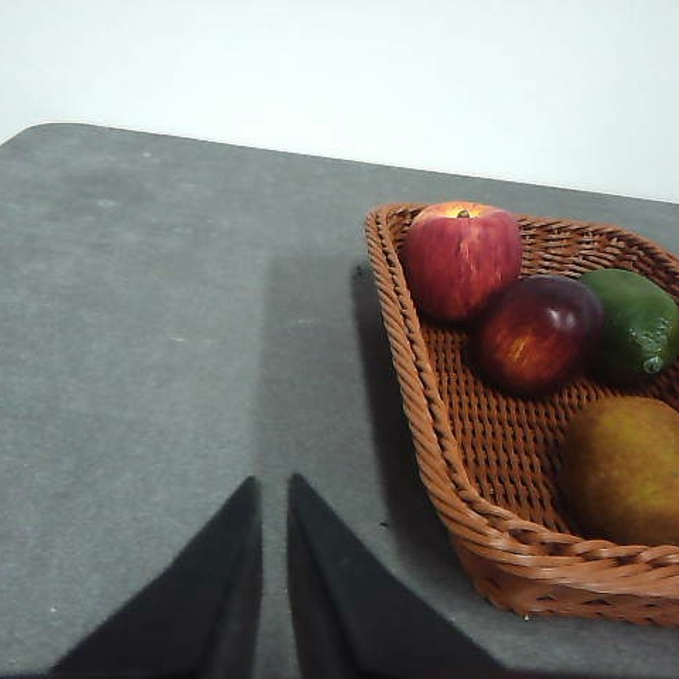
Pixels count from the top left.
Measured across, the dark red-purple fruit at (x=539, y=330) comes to 6cm.
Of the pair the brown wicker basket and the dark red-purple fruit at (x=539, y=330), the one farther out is the dark red-purple fruit.
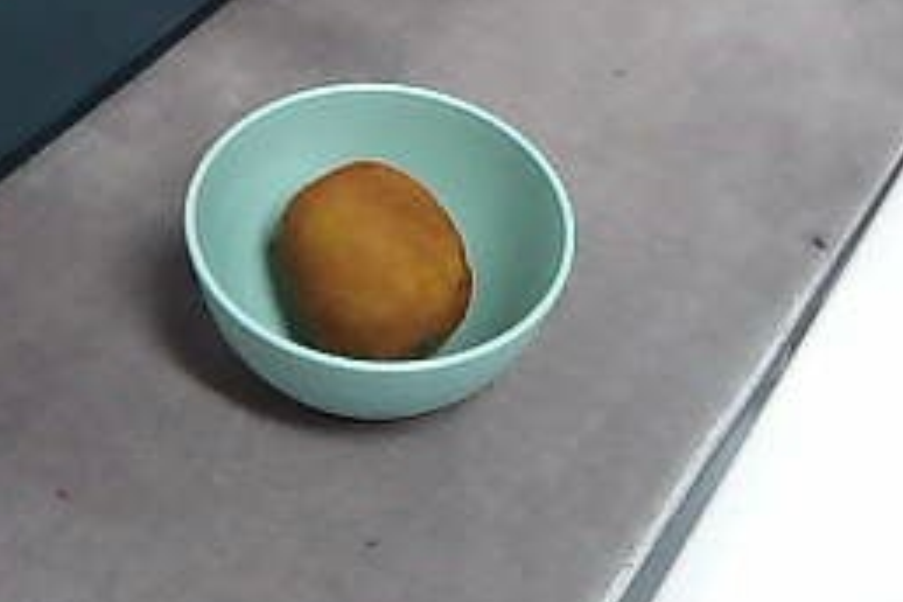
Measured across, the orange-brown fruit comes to 6cm.
